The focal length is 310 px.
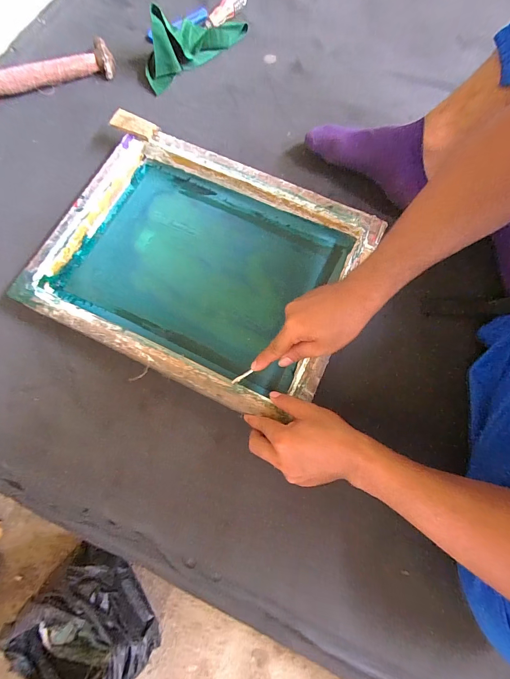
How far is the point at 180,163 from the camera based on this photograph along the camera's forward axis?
1.712ft

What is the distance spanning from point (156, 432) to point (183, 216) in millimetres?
350

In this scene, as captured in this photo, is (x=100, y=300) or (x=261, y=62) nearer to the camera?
(x=100, y=300)

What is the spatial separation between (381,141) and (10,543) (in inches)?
31.73

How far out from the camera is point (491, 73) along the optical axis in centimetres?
38.6

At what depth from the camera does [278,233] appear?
0.52 meters

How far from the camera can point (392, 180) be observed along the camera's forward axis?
496 mm

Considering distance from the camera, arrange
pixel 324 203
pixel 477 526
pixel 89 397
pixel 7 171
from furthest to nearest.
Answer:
pixel 7 171 > pixel 324 203 > pixel 89 397 > pixel 477 526

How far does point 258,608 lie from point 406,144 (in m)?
0.66

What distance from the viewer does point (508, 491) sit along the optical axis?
0.928ft

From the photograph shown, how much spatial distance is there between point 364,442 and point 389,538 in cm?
16.7

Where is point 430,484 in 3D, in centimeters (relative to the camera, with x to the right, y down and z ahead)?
(16.9, 14.0, 29.4)

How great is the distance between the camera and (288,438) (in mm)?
347

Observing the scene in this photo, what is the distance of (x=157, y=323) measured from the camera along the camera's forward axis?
47.3 centimetres

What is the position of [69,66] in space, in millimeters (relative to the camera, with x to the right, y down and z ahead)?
(-333, -491, 554)

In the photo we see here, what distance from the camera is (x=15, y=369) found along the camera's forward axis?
440 millimetres

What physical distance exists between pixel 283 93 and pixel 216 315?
0.45 m

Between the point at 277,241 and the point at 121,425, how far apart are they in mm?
371

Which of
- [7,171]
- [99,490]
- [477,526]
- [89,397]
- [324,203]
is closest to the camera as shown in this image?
[477,526]

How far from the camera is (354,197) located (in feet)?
1.75

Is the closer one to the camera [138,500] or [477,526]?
[477,526]

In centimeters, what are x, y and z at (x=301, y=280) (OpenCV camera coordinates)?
(7.5, -9.5, 49.6)

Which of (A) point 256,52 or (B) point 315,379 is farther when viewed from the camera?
(A) point 256,52
